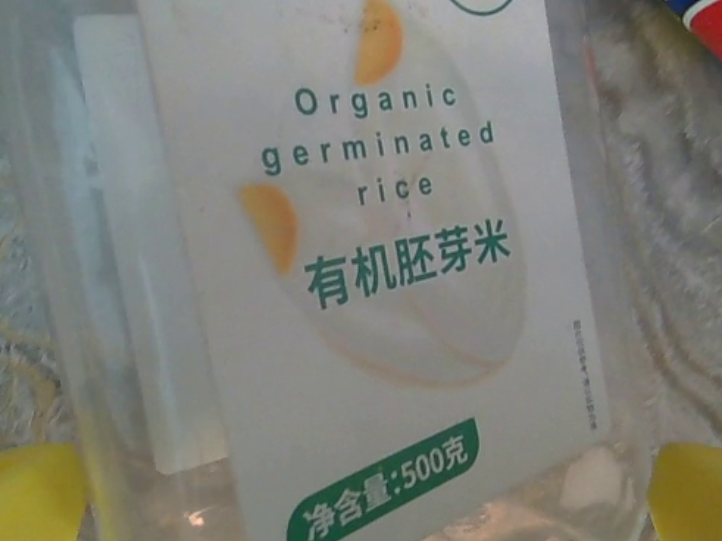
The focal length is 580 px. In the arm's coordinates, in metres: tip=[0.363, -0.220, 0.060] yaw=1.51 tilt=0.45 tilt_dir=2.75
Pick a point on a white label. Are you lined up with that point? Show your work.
White label: at (352, 61)
Going straight down, the gripper lands at: (337, 404)
Error right in the image ≈ -0.003 m
Error up in the image ≈ 0.063 m
Image right, in the arm's axes = (cos(yaw), sin(yaw)) = (cos(1.51), sin(1.51)) = (0.061, 0.998)
Image up, in the arm's axes = (-sin(yaw), cos(yaw)) = (-0.998, 0.061)
Move = error right × image right + error up × image up = -0.003 × (0.061, 0.998) + 0.063 × (-0.998, 0.061) = (-0.063, 0.001) m
New position = tip + move = (0.363, -0.220) + (-0.063, 0.001) = (0.300, -0.219) m
Distance to move = √((-0.063)² + 0.001²) = 0.063 m
Lined up (within 0.02 m)? 0.063 ≥ 0.02, so no
